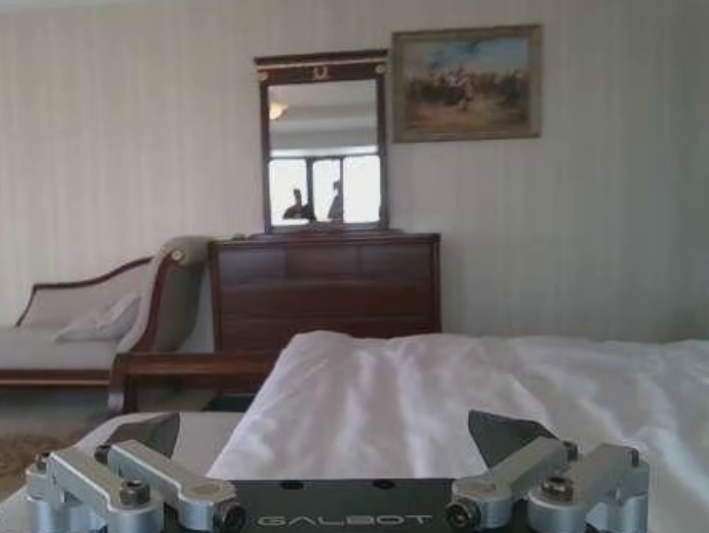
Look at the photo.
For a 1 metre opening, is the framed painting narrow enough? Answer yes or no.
yes
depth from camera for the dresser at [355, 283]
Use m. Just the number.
3.10
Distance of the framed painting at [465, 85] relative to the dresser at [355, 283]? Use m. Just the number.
1.29
